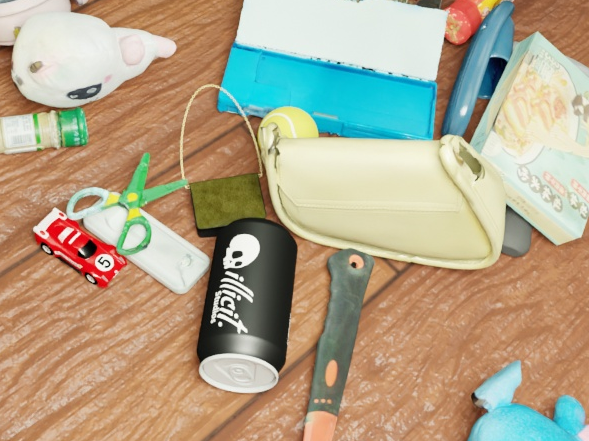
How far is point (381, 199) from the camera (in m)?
0.858
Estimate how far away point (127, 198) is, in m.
0.908
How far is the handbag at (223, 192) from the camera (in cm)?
97.3
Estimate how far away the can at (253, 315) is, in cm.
84.7
